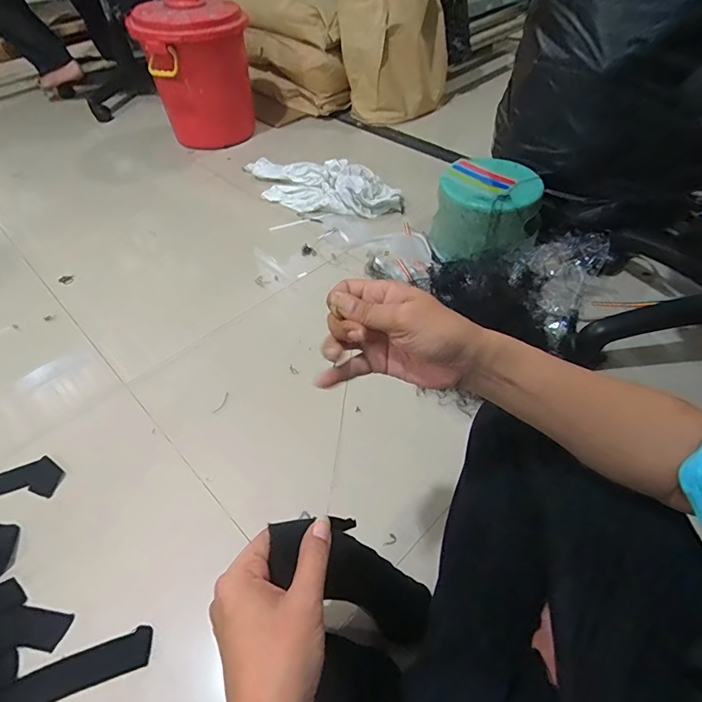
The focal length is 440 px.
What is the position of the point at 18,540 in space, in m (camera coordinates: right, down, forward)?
(-0.511, 0.292, 0.678)

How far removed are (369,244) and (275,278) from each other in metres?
0.260

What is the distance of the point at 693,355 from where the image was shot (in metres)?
0.858

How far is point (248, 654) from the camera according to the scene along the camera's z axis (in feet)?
0.922

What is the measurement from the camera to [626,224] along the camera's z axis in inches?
41.24

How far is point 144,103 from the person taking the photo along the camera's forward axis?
6.189 ft

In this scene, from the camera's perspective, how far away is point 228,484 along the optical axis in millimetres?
734

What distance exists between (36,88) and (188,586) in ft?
6.818

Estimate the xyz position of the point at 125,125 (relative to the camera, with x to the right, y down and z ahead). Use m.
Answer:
(-0.983, -0.986, 1.927)

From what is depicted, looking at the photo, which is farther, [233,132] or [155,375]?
[233,132]

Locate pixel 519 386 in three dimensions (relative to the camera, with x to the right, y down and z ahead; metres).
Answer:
(0.149, 0.031, 0.388)

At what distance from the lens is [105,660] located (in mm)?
569

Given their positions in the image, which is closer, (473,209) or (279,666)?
(279,666)

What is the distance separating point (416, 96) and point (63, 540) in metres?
1.633

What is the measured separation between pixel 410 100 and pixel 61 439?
1.500 meters

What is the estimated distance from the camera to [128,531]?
2.256 feet

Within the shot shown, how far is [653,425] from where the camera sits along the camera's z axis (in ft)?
1.276

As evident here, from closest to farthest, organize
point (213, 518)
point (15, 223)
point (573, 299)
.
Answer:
point (213, 518) → point (573, 299) → point (15, 223)

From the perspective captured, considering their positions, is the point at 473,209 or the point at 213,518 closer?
the point at 213,518

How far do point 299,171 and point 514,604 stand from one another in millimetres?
1250

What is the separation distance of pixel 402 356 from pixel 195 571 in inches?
19.11

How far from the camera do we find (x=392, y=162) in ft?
5.379

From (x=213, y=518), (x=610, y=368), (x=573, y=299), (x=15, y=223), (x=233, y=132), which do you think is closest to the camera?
(x=213, y=518)
